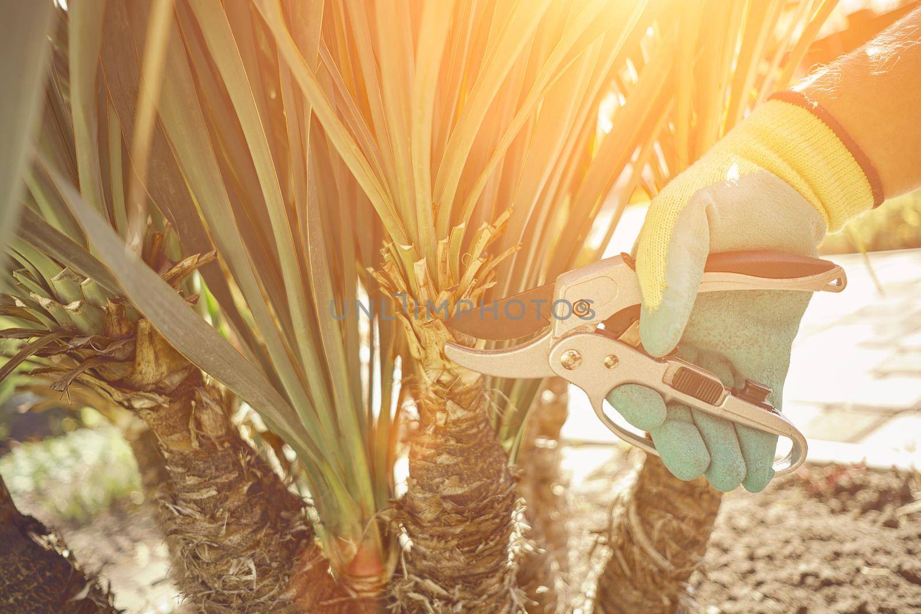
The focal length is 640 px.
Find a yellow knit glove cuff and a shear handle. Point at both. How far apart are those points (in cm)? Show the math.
Yellow knit glove cuff: pixel (810, 156), depth: about 32.3 cm
Shear handle: pixel (661, 377), depth: about 31.7 cm
Offset in the image plane: about 13.6 cm
Depth offset = 32.3 - 31.7 = 0.6 cm
Total distance = sqrt(offset in the image plane^2 + depth offset^2) = sqrt(13.6^2 + 0.6^2) = 13.6 cm
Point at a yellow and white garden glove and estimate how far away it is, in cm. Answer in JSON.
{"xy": [738, 327], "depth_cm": 33.0}
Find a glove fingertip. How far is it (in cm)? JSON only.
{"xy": [681, 449], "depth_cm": 31.8}
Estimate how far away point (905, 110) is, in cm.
32.2
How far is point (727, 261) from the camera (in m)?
0.305
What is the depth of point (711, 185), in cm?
30.8
